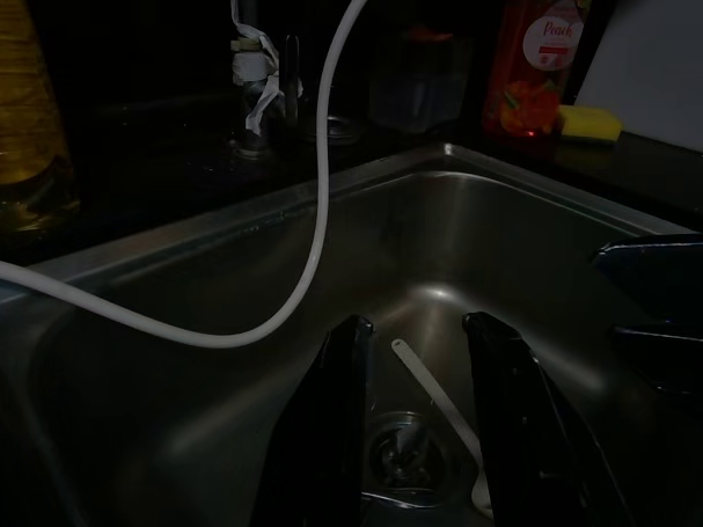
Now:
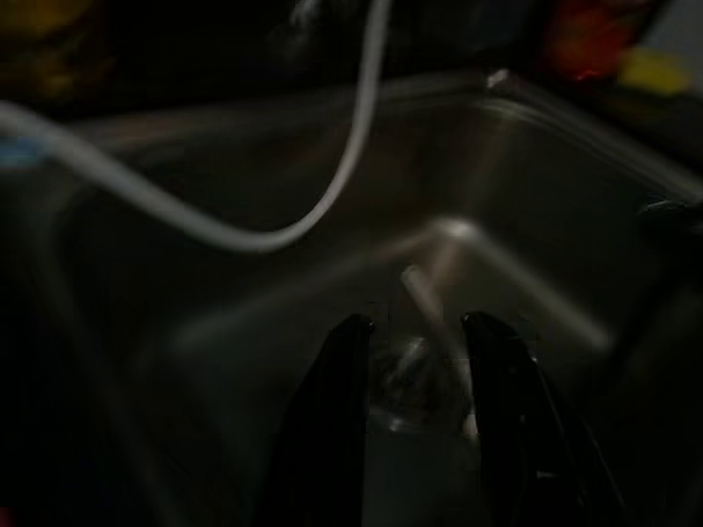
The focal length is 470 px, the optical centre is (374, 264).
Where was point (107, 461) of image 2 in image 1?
out of view
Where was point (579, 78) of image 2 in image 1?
[523, 138]
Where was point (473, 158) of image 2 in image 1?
[438, 226]
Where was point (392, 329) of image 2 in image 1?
[385, 407]
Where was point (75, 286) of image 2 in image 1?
[50, 420]
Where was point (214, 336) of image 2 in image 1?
[206, 443]
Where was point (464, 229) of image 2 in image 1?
[444, 294]
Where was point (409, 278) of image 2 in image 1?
[396, 351]
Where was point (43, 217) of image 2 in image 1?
[16, 356]
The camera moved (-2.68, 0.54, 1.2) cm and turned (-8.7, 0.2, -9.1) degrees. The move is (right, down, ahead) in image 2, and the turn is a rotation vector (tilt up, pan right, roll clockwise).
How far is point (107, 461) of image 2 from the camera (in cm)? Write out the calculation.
Same point in image 1: out of view, so can't triangulate
Depth by eye ≈ 16.7 cm
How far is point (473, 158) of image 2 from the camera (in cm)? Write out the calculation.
Same point in image 1: (438, 226)
Lens distortion: small
Without the rotation = (438, 226) rotated by (8.7, -0.2, 9.1) degrees = (449, 164)
Shift in x = 449 - 473 = -24 px
Pixels from centre = 449 - 374 = 75 px
Depth = (focal length × move right - pixels from centre × move ahead) / shift = (470 × (-2.68) - 75 × 1.2) / (-24) = (-1259.6 - 90) / (-24) = -1349.6 / (-24) = 56.2 cm
